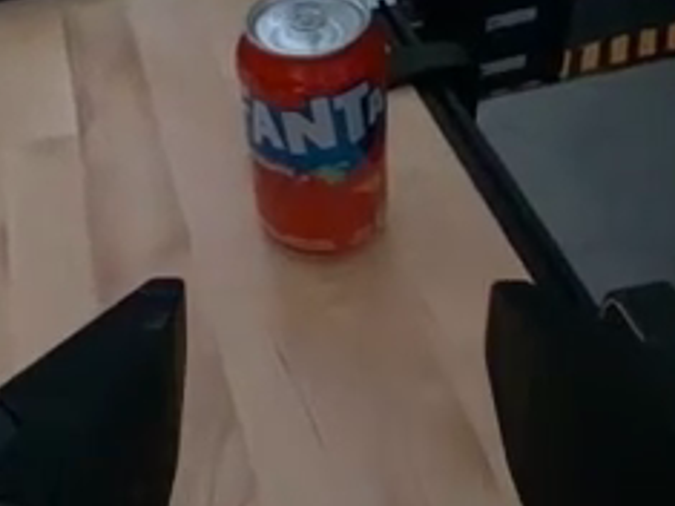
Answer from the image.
**Does the point at (4, 375) lie farther from the camera than the point at (656, 127)? Write 1 for yes and 0 for no.**
0

**Is the distance from the camera to the point at (463, 248) smaller than the distance from the camera to the point at (509, 317)? Write 1 for yes and 0 for no.**
0

**Estimate the camera's range to the point at (222, 99).**
About 546 millimetres from the camera.

